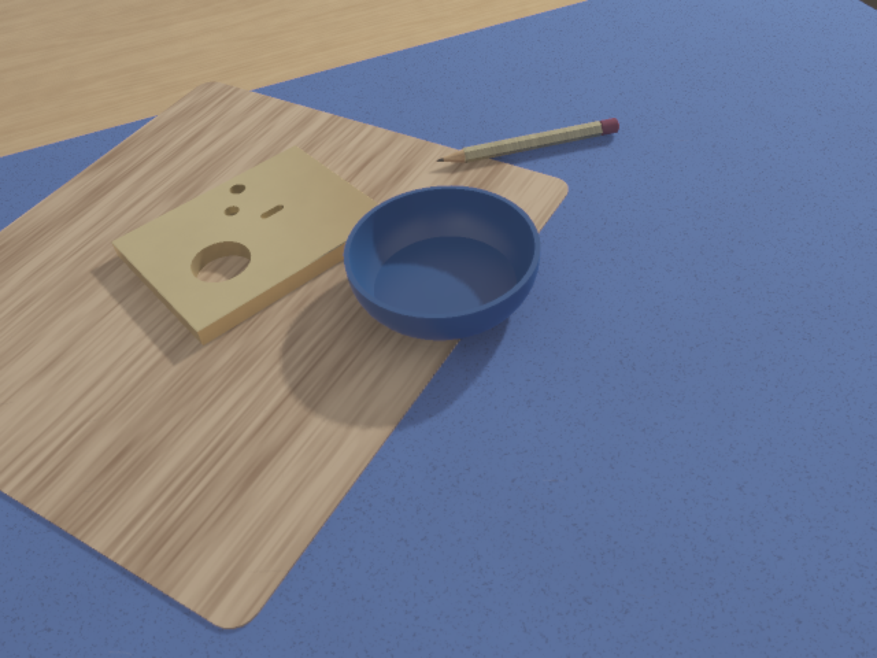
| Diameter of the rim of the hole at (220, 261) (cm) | 3.3 |
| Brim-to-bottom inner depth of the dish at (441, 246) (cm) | 2.6 |
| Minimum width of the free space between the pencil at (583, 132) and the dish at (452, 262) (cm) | 6.0 |
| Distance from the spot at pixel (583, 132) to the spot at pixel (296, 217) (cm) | 18.4 |
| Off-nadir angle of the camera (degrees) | 43 |
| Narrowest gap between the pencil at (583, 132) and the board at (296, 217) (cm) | 5.4 |
